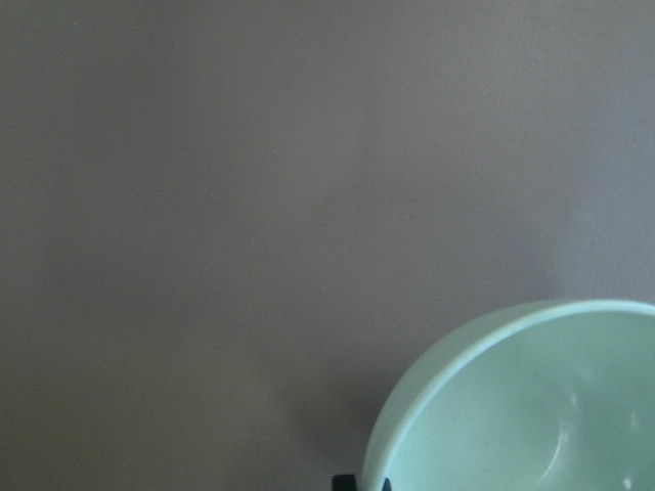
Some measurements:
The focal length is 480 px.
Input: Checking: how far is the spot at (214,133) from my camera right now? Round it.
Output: About 22 centimeters.
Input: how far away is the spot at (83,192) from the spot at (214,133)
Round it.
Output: About 6 centimeters.
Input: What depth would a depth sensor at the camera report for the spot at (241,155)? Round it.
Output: About 22 centimeters.
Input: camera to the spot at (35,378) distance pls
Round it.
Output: About 21 centimeters.
